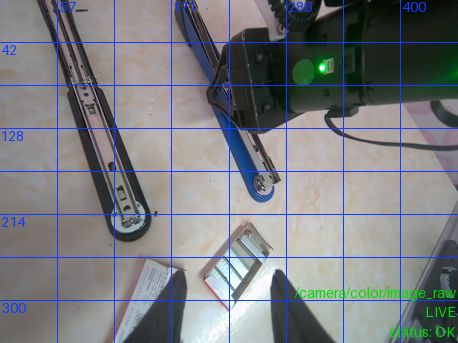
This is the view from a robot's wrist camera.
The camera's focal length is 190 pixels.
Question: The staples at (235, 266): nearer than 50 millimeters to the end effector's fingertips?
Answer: No

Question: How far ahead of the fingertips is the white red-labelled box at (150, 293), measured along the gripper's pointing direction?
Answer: About 42 millimeters

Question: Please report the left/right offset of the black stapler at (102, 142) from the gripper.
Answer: Left 109 millimeters

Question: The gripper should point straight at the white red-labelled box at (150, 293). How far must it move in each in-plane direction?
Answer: Left 65 millimeters; down 74 millimeters

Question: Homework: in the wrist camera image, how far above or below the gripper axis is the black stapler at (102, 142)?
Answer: Up 32 millimeters

